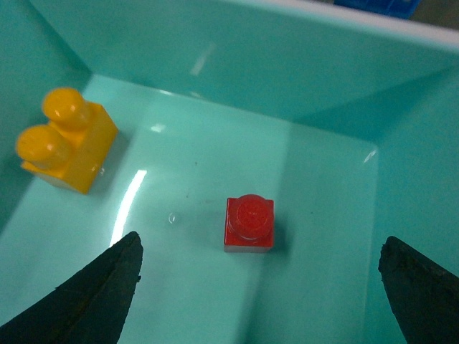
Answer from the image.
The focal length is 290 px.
Does the red block at column 249, row 224 lie closer than 30 millimetres to the tips of the claw? Nope.
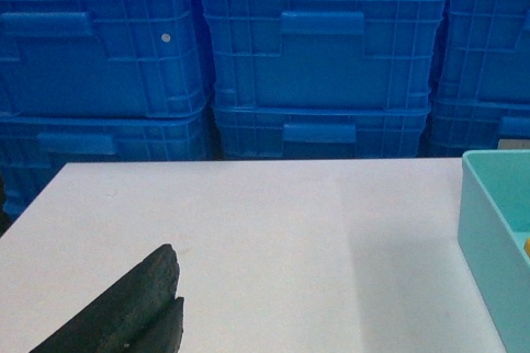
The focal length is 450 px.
Does the blue box at column 489, row 217 lie closer than 600 millimetres to the tips of the claw? Yep.
